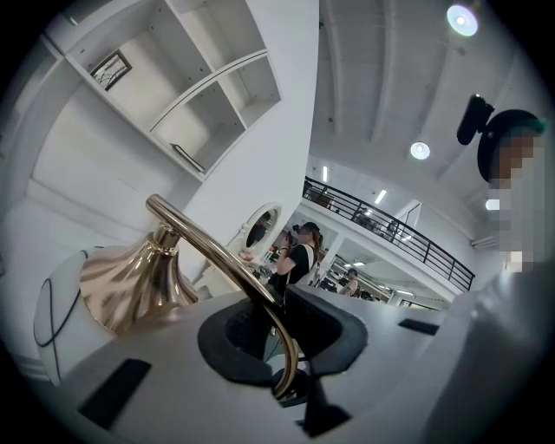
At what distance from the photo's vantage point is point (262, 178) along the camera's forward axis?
3.707 feet

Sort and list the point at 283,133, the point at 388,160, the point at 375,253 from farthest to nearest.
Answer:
the point at 388,160 > the point at 375,253 > the point at 283,133

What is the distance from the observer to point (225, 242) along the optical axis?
48.14 inches

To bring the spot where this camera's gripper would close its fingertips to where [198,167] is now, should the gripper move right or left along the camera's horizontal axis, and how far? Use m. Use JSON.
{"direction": "left", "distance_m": 0.326}

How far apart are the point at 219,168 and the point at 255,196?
26.18 inches

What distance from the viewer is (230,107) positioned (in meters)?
0.43

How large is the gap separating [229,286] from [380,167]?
6062 mm

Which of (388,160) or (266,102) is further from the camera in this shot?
(388,160)

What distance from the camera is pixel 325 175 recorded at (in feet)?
18.24

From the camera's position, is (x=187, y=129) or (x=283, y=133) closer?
(x=187, y=129)

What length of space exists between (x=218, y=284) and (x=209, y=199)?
0.77 metres

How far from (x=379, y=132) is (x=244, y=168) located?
18.186 ft

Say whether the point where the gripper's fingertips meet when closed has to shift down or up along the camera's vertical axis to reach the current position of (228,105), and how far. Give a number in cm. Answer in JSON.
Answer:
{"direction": "up", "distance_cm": 54.9}

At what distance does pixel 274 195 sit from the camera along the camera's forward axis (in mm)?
1525

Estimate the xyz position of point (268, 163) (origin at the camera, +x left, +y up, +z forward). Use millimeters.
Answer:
(85, 504, 1075)

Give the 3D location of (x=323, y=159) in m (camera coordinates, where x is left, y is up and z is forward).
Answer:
(-1.984, 2.771, 5.314)

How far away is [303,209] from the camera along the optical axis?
171.12 inches

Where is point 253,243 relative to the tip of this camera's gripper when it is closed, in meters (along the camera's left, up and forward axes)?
(0.340, -0.242, 1.628)

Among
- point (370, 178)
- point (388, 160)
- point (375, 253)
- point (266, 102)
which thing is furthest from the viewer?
point (370, 178)

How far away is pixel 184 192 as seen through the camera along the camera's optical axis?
546 millimetres

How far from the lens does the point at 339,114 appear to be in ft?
12.54

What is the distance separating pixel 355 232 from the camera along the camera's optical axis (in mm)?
3713

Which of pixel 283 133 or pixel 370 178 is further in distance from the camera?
pixel 370 178

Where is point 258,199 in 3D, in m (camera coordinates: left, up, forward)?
(0.196, 0.219, 1.302)

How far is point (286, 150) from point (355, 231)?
11.681ft

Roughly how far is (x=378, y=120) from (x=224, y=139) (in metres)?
5.67

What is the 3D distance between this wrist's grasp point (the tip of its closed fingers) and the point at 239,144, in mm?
649
